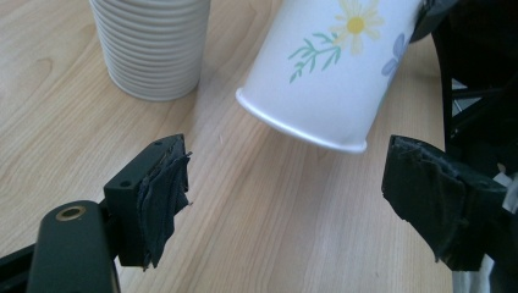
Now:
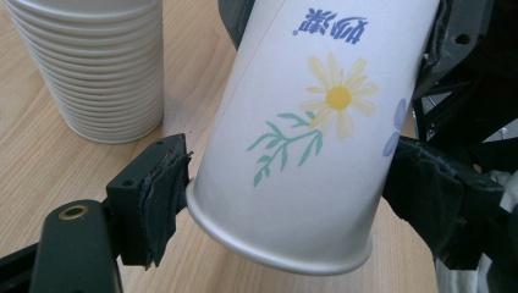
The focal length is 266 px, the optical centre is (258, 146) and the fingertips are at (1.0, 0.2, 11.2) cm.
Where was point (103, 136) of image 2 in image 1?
[143, 92]
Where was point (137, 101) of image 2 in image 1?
[180, 60]
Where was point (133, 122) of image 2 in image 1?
[173, 81]
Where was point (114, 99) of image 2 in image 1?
[160, 54]
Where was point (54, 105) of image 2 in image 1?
[101, 59]
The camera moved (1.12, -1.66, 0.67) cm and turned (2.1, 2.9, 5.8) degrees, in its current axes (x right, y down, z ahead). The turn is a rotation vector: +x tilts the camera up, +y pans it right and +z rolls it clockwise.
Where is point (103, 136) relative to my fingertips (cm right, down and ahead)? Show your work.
Same point in image 1: (143, 92)
Lens distortion: small
With the camera's turn undone = (143, 92) rotated by (-2.1, -2.9, -5.8) degrees = (123, 114)
Parallax in y = 114 − 136 = -22 px
Pixels from centre = 114 − 146 = -32 px
Depth = (focal length × move down − pixels from centre × move ahead) ÷ parallax = (266 × (-1.66) − (-32) × 0.67) ÷ (-22) = (-441.56 − (-21.44)) ÷ (-22) = -420.12 ÷ (-22) = 19.1 cm
Right of the camera ≈ -11.3 cm
Down from the camera ≈ -0.8 cm
Offset = (right, down, depth) − fingertips = (-11.3, -0.8, 19.1) − (1.0, 0.2, 11.2) = (-12.3, -1.0, 7.9) cm
If I closed now, would that point be between the fingertips? no
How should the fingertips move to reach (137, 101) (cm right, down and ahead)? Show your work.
Same point in image 1: (180, 60)
Lens distortion: small
With the camera's turn undone = (180, 60) rotated by (-2.1, -2.9, -5.8) degrees = (158, 78)
Parallax in y = 78 − 101 = -23 px
Pixels from centre = 78 − 146 = -68 px
Depth = (focal length × move down − pixels from centre × move ahead) ÷ parallax = (266 × (-1.66) − (-68) × 0.67) ÷ (-23) = (-441.56 − (-45.56)) ÷ (-23) = -396 ÷ (-23) = 17.2 cm
Right of the camera = (x − centre x) × depth ÷ focal length = (137 − 258) × 17.2 ÷ 266 = -7.8 cm
Down from the camera = (y − centre y) × depth ÷ focal length = (101 − 146) × 17.2 ÷ 266 = -2.9 cm
Offset = (right, down, depth) − fingertips = (-7.8, -2.9, 17.2) − (1.0, 0.2, 11.2) = (-8.8, -3.1, 6.0) cm
If I closed now, would that point be between the fingertips? no
